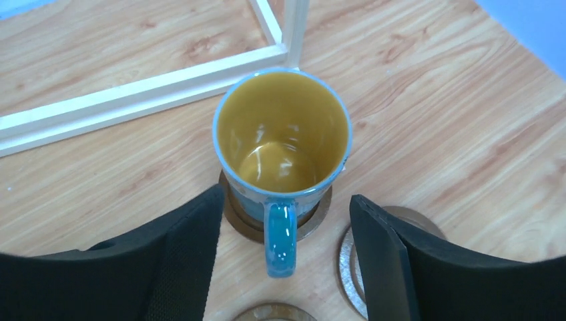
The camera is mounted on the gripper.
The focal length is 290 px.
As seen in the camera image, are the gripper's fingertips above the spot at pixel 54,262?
yes
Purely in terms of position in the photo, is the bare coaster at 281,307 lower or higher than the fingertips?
lower
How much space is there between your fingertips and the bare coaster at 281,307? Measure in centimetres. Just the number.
14.0
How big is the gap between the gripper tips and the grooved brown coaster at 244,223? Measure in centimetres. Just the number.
12.7
